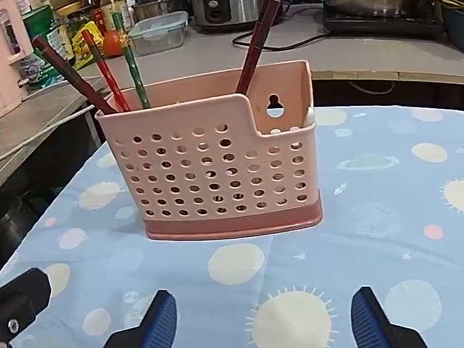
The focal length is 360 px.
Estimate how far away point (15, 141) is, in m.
0.49
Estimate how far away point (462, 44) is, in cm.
63.6
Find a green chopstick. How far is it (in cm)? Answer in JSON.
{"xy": [126, 53], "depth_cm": 30.8}
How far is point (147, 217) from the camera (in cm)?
36.2
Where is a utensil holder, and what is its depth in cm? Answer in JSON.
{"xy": [214, 161], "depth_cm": 30.6}
